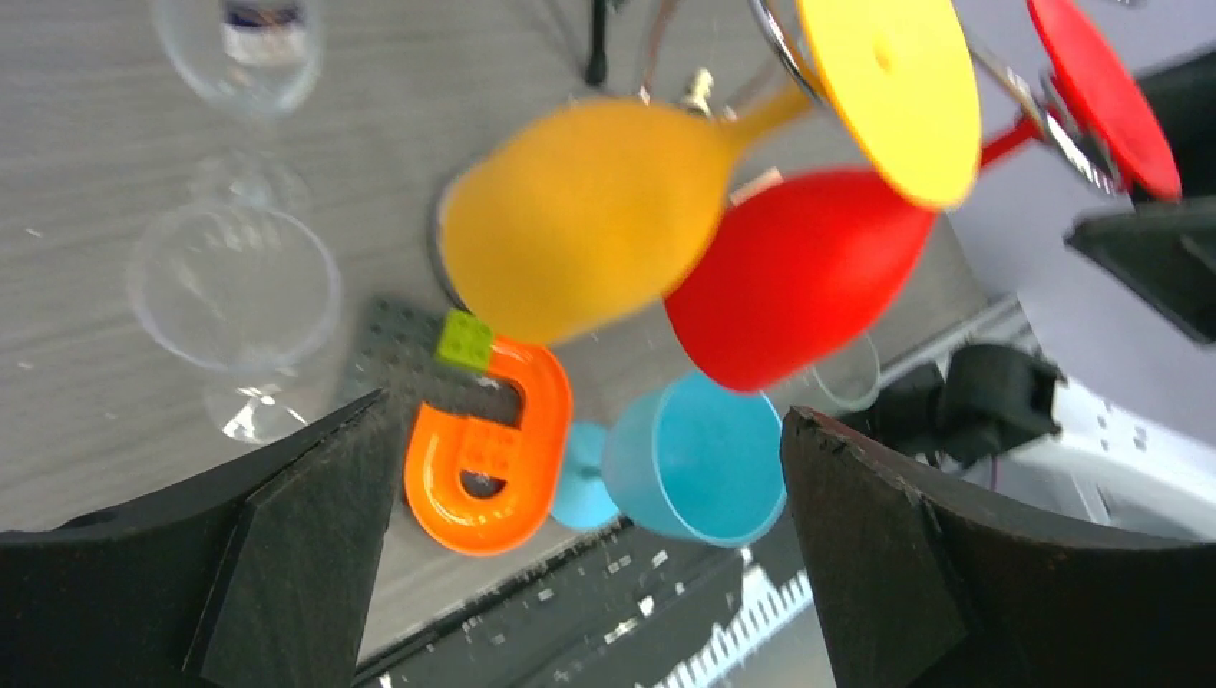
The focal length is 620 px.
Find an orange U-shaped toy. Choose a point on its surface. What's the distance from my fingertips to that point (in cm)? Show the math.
Where the fingertips would meet: pixel (594, 422), depth: about 14.9 cm
Orange U-shaped toy: pixel (479, 526), depth: about 37.5 cm
Forward = object depth - fingertip depth = 37.5 - 14.9 = 22.6 cm
Right of the fingertips: about -7.5 cm
Down from the fingertips: about 9.2 cm
Straight-line distance = sqrt(forward^2 + right^2 + down^2) = sqrt(22.6^2 + (-7.5)^2 + 9.2^2) = 25.5 cm
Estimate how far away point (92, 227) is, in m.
0.344
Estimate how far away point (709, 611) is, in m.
0.457
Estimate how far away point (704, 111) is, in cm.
55.8
